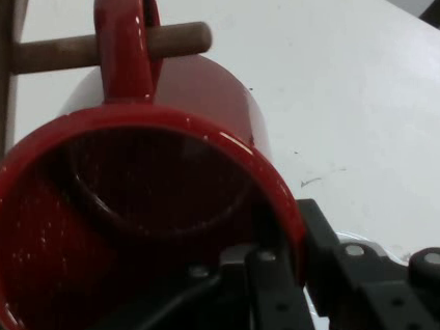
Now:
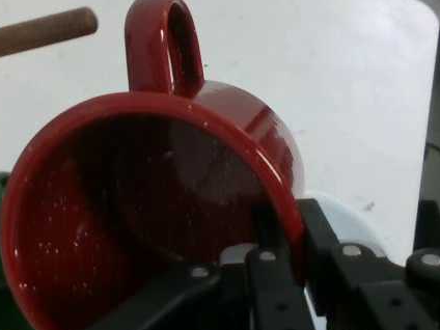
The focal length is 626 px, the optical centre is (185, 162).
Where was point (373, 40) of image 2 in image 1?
[429, 84]
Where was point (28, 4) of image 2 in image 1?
[81, 1]
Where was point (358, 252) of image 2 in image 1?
on the gripper
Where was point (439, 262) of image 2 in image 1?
on the gripper
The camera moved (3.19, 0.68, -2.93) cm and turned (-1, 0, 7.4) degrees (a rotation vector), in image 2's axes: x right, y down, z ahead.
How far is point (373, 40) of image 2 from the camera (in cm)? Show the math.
Same point in image 1: (429, 84)
Lens distortion: small
Corrected for the turn = (429, 84) rotated by (1, 0, -7.4) degrees = (417, 42)
Disparity in x = 417 − 373 = 44 px
Pixels from centre = 417 − 185 = 232 px
Depth = (focal length × move right − pixels from centre × move ahead) / disparity = (626 × 3.19 − 232 × (-2.93)) / 44 = (1996.94 − (-679.76)) / 44 = 2676.7 / 44 = 60.8 cm
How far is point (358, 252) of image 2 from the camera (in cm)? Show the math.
Same point in image 1: it moves with the camera, so can't triangulate
Estimated depth ≈ 15.3 cm
